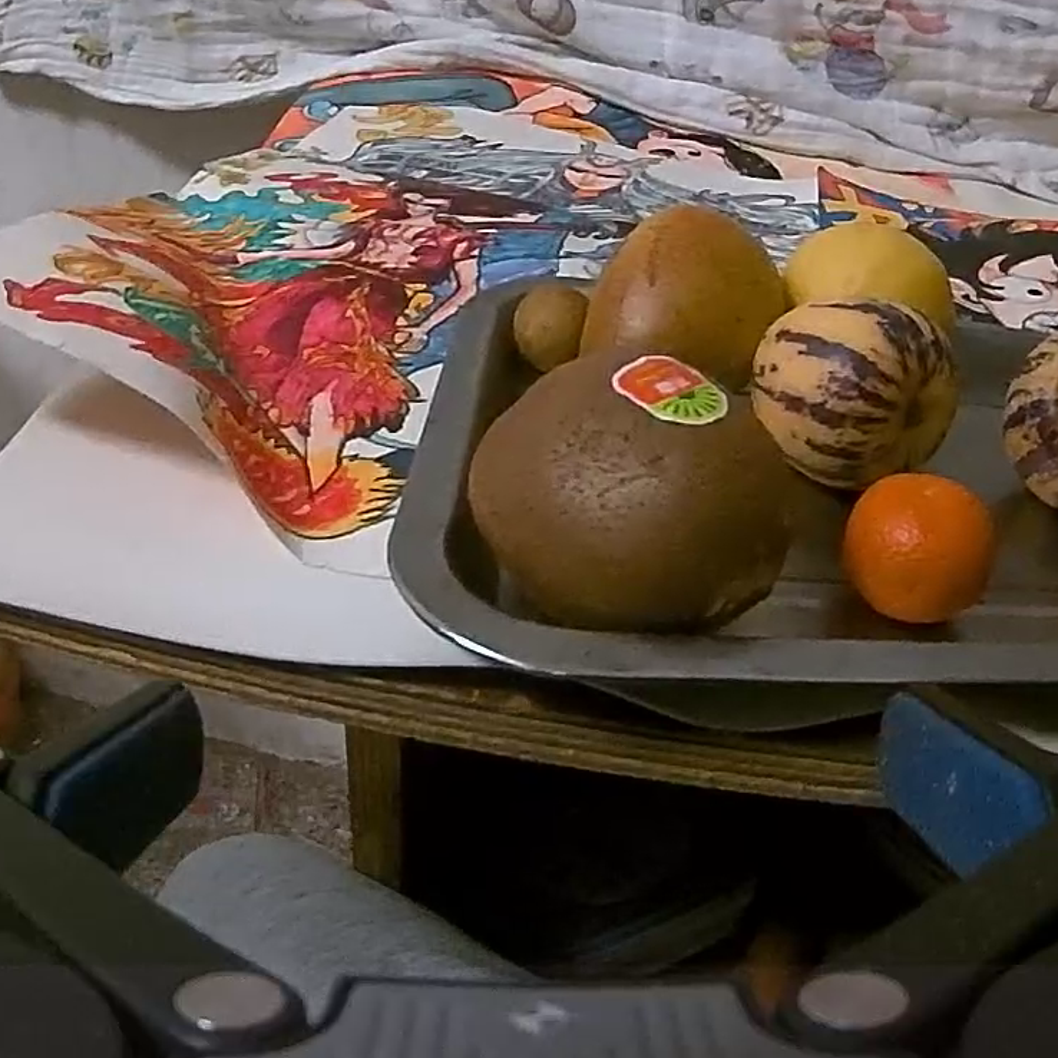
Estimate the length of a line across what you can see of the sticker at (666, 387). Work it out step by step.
True size ≈ 2.0 cm
Edge pixels: (628, 362), (715, 419)
Size in pixels = √((715 - 628)² + (419 - 362)²) = 104 px
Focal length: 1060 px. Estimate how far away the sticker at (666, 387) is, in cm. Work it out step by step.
Depth = focal length × true size / size in pixels = 1060 × 2.0 / 104 = 20.4 cm
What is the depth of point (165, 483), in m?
0.252
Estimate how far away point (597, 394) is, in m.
0.197
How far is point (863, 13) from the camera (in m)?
0.557
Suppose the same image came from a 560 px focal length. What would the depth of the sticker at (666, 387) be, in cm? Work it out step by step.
Depth = focal length × true size / size in pixels = 560 × 2.0 / 104 = 10.8 cm
